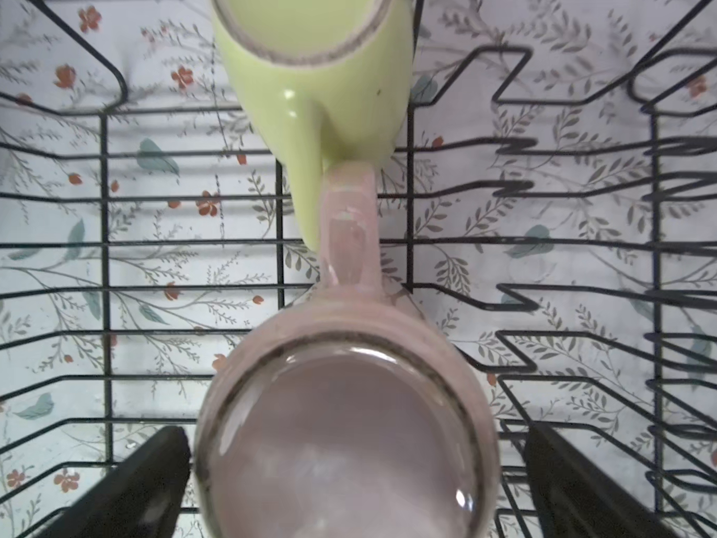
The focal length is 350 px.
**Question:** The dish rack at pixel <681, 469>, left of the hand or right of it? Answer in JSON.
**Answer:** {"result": "right"}

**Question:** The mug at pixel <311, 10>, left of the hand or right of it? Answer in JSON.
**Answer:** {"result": "left"}

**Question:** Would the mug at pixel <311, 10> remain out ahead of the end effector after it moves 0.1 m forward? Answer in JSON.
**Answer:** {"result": false}

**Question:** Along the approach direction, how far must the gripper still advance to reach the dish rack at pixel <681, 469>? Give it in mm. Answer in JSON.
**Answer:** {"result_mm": 80}

